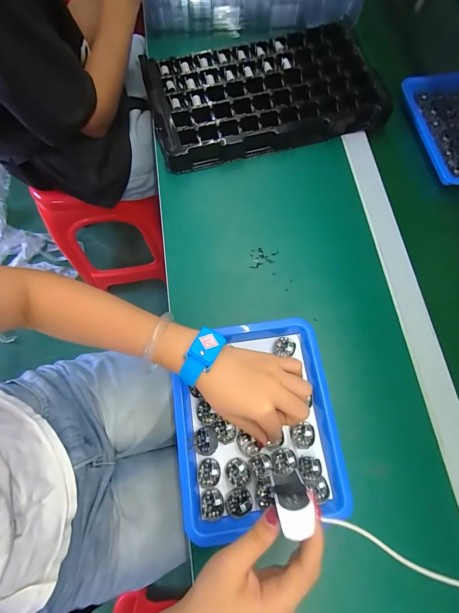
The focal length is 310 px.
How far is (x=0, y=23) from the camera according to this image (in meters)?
0.40

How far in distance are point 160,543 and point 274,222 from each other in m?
0.47

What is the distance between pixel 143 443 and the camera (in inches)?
19.55

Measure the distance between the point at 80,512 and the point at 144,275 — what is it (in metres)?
0.74

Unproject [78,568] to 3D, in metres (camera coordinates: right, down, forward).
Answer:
(-0.188, 0.326, 0.383)

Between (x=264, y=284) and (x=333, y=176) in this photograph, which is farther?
(x=333, y=176)

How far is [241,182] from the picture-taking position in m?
0.47

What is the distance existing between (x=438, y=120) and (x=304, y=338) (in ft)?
1.45

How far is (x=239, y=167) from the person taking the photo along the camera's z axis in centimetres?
47.3

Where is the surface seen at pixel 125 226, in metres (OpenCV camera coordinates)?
(-0.394, -0.303, 1.167)

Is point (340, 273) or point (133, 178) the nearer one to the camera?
point (340, 273)

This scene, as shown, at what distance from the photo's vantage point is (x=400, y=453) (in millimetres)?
364

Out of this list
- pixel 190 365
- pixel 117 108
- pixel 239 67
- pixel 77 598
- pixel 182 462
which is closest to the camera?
pixel 190 365

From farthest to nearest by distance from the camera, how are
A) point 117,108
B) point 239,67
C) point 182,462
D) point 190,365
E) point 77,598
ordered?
point 117,108 > point 239,67 > point 77,598 > point 182,462 > point 190,365

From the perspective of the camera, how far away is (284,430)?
1.144ft

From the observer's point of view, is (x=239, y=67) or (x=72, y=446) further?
(x=239, y=67)

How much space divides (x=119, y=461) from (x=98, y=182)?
52.0 cm

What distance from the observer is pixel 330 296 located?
41.7 cm

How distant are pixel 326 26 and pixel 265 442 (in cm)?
65.5

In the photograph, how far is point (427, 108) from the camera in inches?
19.99

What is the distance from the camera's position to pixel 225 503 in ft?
1.07

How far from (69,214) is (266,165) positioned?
1.760 ft

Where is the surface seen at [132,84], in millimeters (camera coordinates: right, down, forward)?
(-211, -484, 670)
